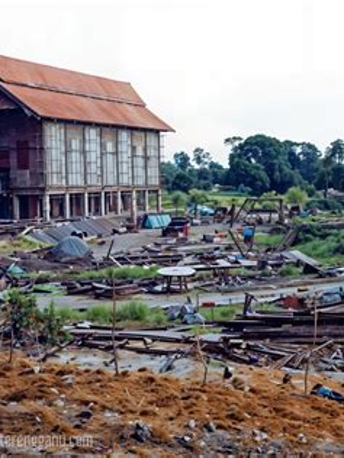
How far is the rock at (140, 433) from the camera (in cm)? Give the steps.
Opposite edges: (140, 421), (140, 442)
True size ≈ 27.5 cm
Size in pixels = 442 − 421 = 21 px
Focal length ≈ 840 px
Distance from the camera = focal length × true size ÷ size in pixels = 840 × 27.5 ÷ 21 = 1100.0 cm
